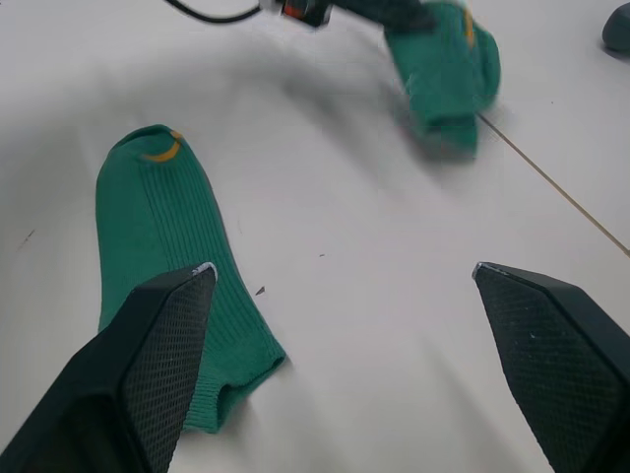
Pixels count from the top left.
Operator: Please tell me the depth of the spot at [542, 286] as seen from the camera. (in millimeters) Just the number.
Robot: 74
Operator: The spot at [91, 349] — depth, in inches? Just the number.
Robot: 2.4
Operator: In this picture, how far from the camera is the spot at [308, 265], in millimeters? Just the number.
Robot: 233
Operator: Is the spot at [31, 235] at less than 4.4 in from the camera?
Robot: No.
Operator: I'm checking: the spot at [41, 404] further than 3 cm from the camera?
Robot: Yes.
